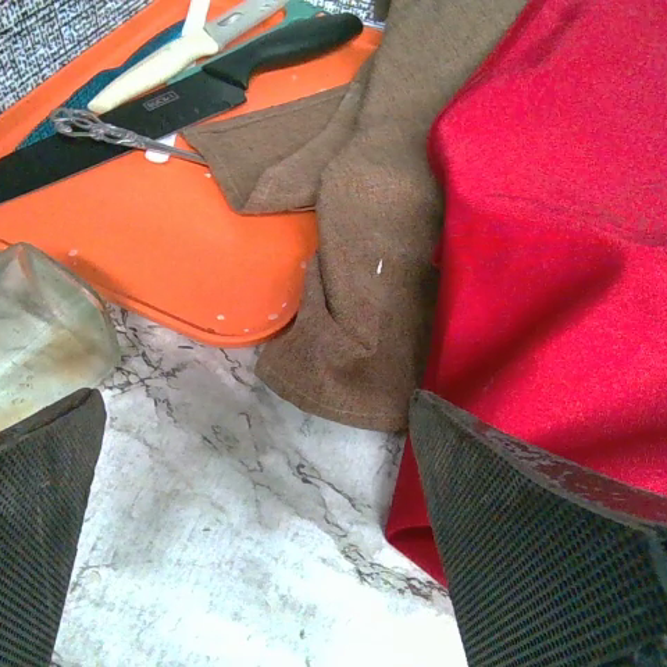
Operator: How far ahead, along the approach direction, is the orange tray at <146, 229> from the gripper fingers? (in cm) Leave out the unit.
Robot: 14.7
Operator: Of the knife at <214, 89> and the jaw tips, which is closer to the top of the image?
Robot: The knife at <214, 89>
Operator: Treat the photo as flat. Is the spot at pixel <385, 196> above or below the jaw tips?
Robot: Above
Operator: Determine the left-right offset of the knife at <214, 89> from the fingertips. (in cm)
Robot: left by 2.3
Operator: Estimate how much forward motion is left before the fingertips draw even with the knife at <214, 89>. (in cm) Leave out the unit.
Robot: 27.4
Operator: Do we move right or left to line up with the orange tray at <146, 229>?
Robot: left
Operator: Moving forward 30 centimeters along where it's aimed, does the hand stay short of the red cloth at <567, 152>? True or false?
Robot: False
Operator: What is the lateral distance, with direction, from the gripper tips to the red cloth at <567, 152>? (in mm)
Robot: right by 155
